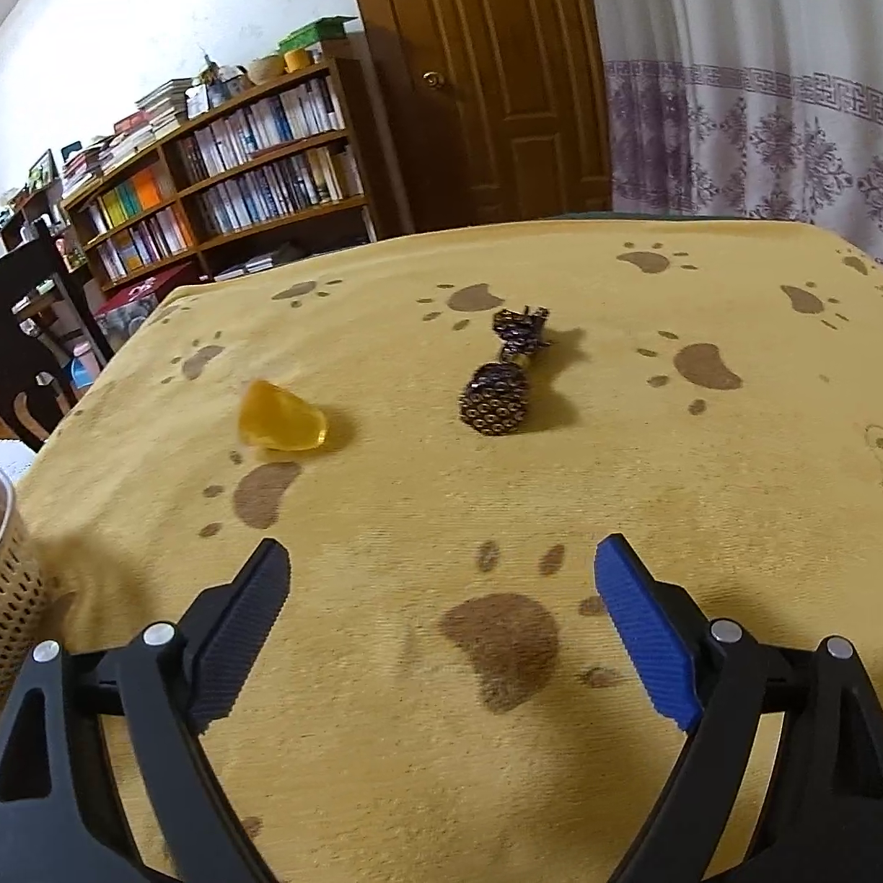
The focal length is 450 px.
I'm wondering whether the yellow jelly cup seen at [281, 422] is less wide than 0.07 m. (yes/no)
Yes.
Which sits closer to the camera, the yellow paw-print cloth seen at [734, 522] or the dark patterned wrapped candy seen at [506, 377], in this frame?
The yellow paw-print cloth.
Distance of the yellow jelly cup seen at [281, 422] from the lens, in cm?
Roughly 21.9 cm.
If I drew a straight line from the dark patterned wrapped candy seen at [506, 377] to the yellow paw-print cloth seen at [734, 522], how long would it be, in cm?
Roughly 12.2 cm.
